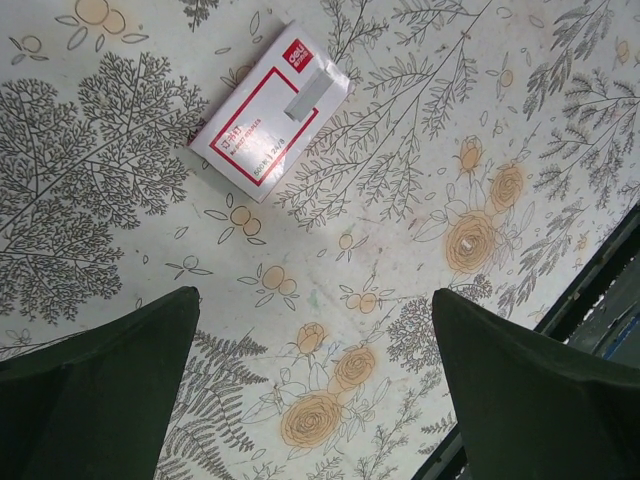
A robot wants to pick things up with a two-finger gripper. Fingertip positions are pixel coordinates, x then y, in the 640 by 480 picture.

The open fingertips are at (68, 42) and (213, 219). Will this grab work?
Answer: No

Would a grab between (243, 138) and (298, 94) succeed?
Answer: No

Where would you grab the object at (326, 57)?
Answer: [[216, 62], [317, 161]]

